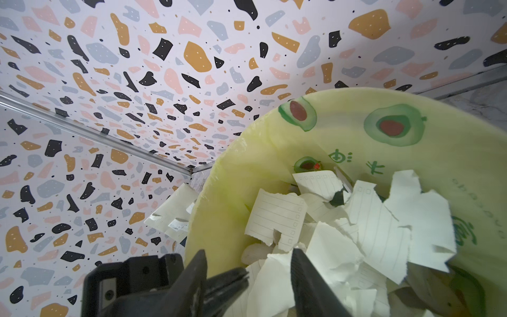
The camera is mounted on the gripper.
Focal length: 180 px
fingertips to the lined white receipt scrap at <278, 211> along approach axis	11.9 cm
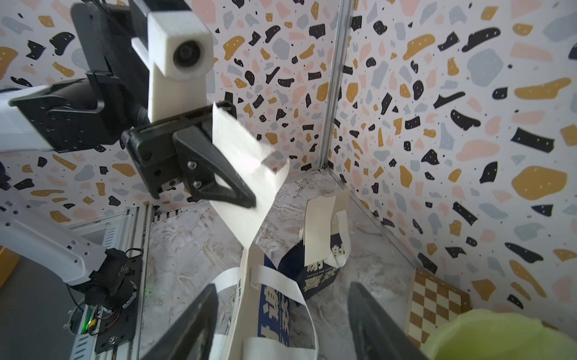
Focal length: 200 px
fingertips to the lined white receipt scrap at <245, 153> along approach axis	7.8 cm
